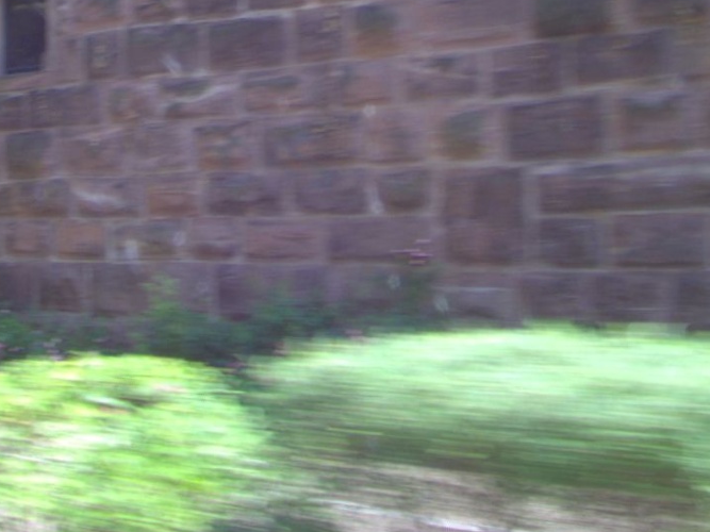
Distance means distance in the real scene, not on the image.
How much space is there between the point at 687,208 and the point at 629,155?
0.50m

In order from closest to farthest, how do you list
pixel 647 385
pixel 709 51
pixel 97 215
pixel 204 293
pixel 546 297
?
1. pixel 647 385
2. pixel 709 51
3. pixel 546 297
4. pixel 204 293
5. pixel 97 215

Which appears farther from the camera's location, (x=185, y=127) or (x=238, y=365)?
(x=185, y=127)

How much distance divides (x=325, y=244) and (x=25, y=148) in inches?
127

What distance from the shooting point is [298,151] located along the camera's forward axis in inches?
324

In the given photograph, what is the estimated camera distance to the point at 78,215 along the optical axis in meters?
9.37

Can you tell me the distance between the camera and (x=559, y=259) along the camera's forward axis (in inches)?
289

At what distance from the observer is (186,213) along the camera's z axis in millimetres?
8820

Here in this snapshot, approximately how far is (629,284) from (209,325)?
3177 mm

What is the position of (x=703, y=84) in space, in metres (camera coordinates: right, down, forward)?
(2.24, -1.13, 6.89)

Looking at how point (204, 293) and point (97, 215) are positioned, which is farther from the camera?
point (97, 215)

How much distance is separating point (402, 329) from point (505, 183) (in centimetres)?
131

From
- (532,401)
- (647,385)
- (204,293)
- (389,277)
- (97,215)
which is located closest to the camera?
(647,385)

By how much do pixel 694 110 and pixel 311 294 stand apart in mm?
3098

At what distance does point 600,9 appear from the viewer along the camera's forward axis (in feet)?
23.1

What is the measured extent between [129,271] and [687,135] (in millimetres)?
4790

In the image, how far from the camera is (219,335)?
7.68m

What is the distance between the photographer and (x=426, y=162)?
306 inches

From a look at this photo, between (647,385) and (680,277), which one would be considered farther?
(680,277)

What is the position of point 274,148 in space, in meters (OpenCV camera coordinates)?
(-0.66, -0.91, 8.38)

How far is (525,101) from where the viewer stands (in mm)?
7423

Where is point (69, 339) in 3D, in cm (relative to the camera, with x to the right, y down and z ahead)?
(-250, 62, 903)

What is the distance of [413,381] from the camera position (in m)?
6.62
